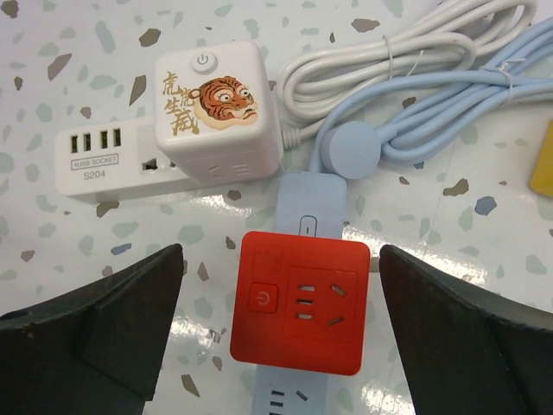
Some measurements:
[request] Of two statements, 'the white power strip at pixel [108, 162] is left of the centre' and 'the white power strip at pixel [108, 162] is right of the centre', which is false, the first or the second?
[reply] the second
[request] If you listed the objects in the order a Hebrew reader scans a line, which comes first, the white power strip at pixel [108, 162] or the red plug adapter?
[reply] the red plug adapter
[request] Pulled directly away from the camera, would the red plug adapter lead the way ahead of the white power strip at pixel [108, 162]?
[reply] no
